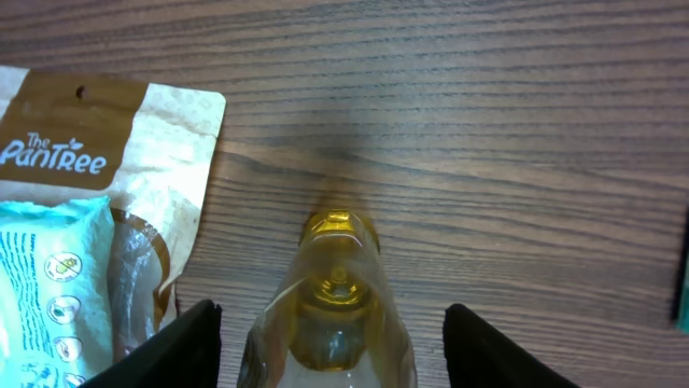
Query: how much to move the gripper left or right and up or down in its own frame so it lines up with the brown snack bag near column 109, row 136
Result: Left 4.9 inches, up 0.9 inches
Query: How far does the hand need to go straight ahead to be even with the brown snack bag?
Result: 4.2 inches
